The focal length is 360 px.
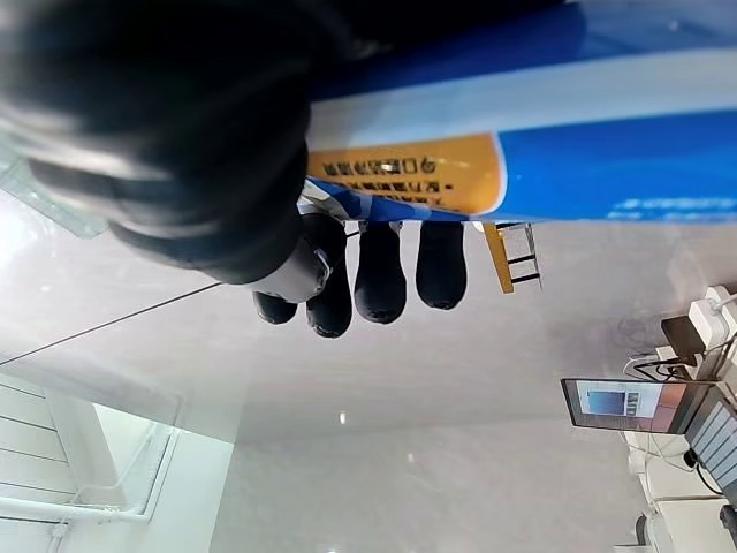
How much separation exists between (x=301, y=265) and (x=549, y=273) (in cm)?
64.8

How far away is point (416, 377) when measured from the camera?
2.940 ft

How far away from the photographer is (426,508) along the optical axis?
1.062 metres

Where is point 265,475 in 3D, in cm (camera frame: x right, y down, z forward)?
(-30.5, 65.4, 129.8)

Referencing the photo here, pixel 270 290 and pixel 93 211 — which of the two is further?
pixel 270 290

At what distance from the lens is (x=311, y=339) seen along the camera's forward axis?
0.770 meters

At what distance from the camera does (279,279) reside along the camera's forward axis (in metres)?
0.093

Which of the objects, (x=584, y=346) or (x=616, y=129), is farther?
(x=584, y=346)

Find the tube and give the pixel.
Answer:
(519,151)

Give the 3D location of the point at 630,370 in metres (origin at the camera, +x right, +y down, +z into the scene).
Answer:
(0.664, 0.187, 0.864)

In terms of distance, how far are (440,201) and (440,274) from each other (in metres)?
0.052

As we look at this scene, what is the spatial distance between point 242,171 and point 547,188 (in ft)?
0.169

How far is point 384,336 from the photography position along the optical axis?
75.7cm

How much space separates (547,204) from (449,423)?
1.192 meters

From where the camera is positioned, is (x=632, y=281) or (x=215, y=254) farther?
(x=632, y=281)

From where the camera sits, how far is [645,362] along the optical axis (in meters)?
0.837

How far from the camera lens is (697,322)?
0.700 m

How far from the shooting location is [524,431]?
107.5cm
